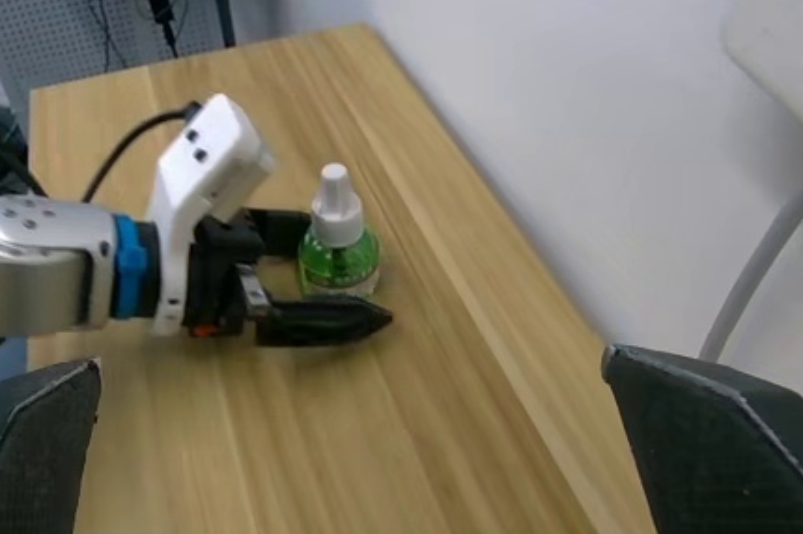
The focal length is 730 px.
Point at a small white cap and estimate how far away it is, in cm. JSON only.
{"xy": [338, 223], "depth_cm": 38.6}
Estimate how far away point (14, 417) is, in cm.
7.6
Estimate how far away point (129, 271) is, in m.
0.35
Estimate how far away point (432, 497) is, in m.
0.32
